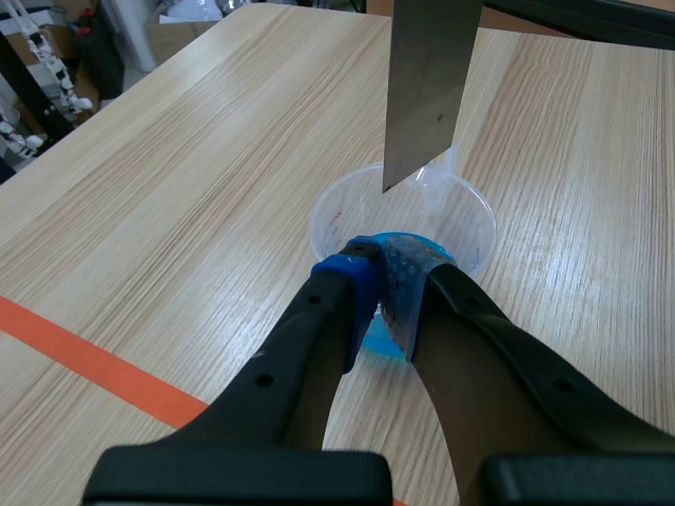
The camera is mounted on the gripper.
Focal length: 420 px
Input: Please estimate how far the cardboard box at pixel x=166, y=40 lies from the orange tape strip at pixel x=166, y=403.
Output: Straight line: 228.6 cm.
